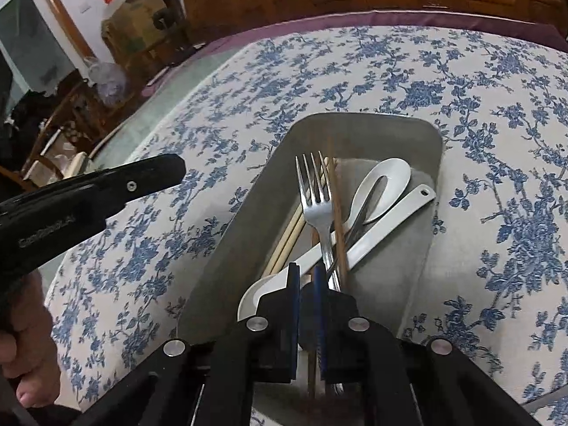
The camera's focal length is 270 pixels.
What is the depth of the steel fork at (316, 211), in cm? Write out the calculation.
Physical size ≈ 2.2 cm
Endpoints: (303, 213), (332, 209)
Size in pixels = √((332 − 303)² + (213 − 209)²) = 29 px
Distance from the camera = focal length × physical size / size in pixels = 270 × 2.2 / 29 = 20.5 cm
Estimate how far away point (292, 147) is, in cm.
21.8
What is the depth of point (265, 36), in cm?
102.6
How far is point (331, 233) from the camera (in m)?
0.186
